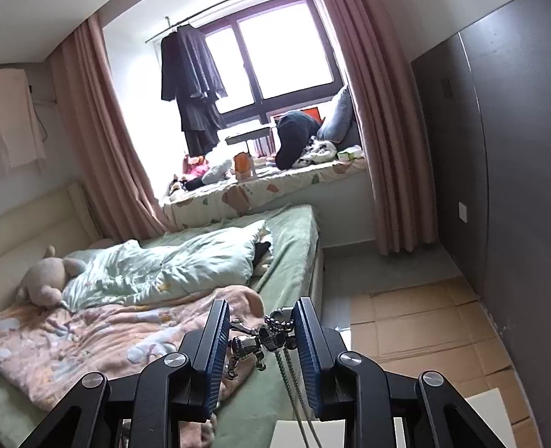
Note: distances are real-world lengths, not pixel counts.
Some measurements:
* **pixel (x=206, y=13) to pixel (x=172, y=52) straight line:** 2.0ft.
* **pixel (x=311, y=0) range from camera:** 6.4ft.
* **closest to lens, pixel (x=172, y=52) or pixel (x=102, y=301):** Pixel (x=102, y=301).
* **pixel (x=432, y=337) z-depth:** 3.2ft.
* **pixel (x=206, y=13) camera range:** 6.3ft.
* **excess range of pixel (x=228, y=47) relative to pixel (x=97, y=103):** 2.3ft.
